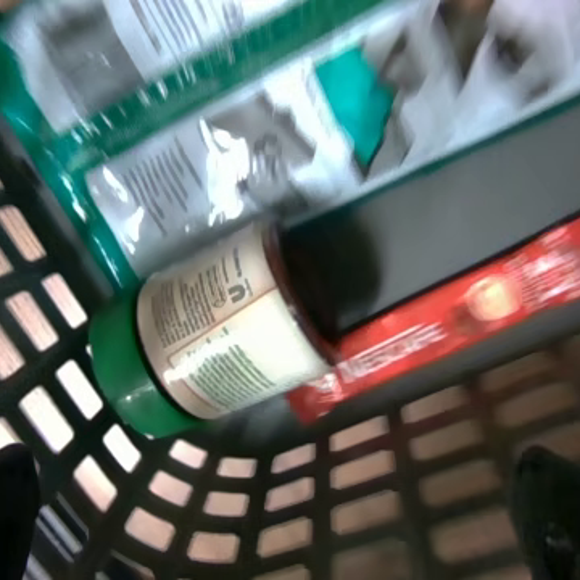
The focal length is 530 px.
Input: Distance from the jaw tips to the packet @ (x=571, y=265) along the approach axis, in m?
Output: 0.126 m
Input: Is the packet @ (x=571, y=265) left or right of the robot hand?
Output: right
